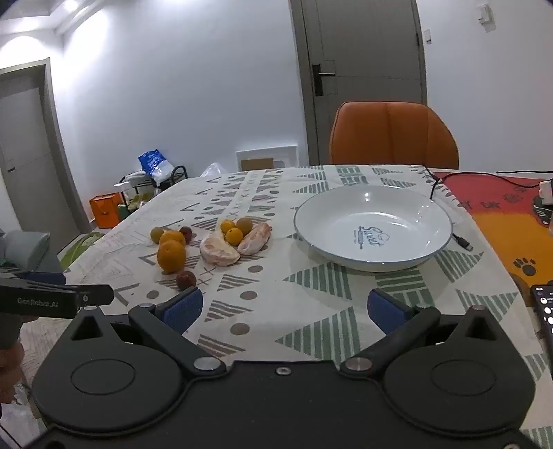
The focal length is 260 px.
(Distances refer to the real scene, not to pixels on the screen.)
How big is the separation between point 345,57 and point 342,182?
1.429 metres

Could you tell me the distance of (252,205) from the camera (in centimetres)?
46.9

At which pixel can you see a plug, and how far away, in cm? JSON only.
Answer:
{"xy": [461, 240], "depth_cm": 29.2}

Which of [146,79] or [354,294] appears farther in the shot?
[146,79]

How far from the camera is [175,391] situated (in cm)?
4.3

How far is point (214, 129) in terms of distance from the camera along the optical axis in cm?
180.5

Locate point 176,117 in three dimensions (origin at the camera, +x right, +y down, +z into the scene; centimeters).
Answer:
(-84.8, -87.8, 178.4)

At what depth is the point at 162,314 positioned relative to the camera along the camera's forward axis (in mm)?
91

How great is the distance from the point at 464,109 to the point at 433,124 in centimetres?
55.1

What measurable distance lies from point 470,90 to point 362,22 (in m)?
0.901

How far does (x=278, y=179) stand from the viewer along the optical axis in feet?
1.881

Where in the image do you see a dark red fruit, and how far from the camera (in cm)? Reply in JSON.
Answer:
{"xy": [186, 279], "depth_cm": 28.4}

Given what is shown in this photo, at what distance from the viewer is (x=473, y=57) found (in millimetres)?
758

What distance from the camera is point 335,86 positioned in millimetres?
1540

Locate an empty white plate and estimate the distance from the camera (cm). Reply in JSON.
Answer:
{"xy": [375, 229], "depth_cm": 34.7}

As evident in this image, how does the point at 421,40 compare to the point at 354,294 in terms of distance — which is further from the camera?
the point at 421,40

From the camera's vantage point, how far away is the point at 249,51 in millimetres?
1486

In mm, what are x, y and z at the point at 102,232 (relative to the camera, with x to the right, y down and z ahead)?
(-1876, 51, 2183)

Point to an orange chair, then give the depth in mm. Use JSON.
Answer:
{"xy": [392, 136], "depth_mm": 821}

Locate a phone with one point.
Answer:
(546, 311)

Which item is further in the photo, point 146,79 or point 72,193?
point 72,193

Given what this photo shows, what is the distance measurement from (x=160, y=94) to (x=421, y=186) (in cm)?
202.2
